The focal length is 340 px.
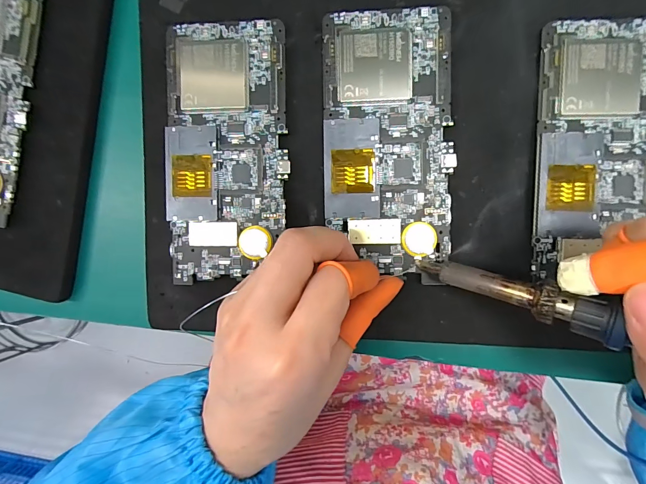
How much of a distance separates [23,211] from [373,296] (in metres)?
0.226

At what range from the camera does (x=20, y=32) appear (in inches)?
8.12

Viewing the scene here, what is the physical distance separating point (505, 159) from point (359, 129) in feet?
0.287

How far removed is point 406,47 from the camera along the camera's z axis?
190mm

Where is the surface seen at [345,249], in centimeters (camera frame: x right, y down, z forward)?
(1.1, 0.3, 16.6)

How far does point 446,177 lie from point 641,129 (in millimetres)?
105

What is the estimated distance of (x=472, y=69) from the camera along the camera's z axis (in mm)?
195

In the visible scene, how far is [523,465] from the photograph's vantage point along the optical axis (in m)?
0.301

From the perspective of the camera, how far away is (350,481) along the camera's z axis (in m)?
0.260

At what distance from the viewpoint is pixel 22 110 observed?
210mm

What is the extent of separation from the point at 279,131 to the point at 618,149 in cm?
19.0

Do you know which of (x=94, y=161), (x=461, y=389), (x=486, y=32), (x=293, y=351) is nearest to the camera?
(x=293, y=351)

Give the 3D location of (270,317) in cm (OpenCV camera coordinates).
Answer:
(-2.1, 3.1, 13.8)

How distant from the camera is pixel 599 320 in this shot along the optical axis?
0.444ft

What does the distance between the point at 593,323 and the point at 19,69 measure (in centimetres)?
33.6

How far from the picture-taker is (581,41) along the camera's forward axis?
0.182 m

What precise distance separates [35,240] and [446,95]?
0.863 ft

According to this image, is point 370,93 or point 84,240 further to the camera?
point 84,240

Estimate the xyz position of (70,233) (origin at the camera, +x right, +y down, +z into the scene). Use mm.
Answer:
(-166, -6, 223)

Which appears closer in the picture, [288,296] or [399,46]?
[288,296]

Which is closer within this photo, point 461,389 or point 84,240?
point 84,240

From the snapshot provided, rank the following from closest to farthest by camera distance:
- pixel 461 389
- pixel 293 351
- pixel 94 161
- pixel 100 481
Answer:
pixel 293 351, pixel 100 481, pixel 94 161, pixel 461 389

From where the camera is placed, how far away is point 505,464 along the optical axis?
0.298 meters
